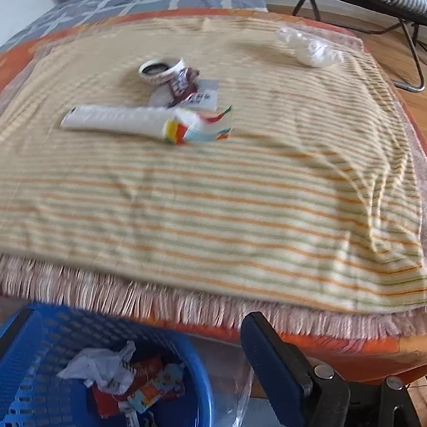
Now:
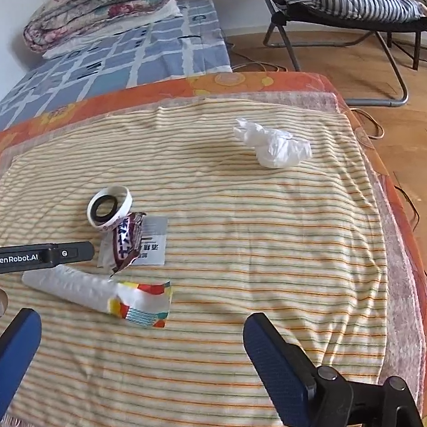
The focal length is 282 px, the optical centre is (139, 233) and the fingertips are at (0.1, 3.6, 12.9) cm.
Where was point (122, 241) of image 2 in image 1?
[180, 83]
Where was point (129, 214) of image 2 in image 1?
[185, 68]
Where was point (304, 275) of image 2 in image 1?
[343, 137]
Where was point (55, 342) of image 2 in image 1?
[96, 169]
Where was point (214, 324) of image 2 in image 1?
[270, 154]
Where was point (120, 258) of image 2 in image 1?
[177, 94]
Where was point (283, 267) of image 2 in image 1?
[324, 127]
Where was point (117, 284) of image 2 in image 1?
[176, 109]
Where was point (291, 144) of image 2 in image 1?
[327, 49]
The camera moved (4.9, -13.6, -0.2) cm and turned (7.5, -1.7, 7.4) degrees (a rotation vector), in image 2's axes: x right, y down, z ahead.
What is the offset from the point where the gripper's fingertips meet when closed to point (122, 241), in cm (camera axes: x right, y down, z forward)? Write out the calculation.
Same point in image 1: (180, 83)
Lens distortion: too large to triangulate
Estimated depth ≈ 28.8 cm
Right of the camera = (x - centre x) · depth / focal length = (122 - 139) · 28.8 / 282 = -1.7 cm
Down from the camera = (y - centre y) · depth / focal length = (241 - 233) · 28.8 / 282 = 0.8 cm
From the fingertips = (right, down, depth) - fingertips = (-1.7, 0.8, 28.8) - (0.1, 3.6, 12.9) = (-1.8, -2.8, 15.9) cm
Is that point where the fingertips would close? no
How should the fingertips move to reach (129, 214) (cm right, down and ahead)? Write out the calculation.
Same point in image 1: (185, 68)
Lens distortion: too large to triangulate
Estimated depth ≈ 30.1 cm
Right of the camera = (x - centre x) · depth / focal length = (129 - 139) · 30.1 / 282 = -1.1 cm
Down from the camera = (y - centre y) · depth / focal length = (214 - 233) · 30.1 / 282 = -2.0 cm
From the fingertips = (right, down, depth) - fingertips = (-1.1, -2.0, 30.1) - (0.1, 3.6, 12.9) = (-1.2, -5.6, 17.2) cm
Is that point where the fingertips would close? no
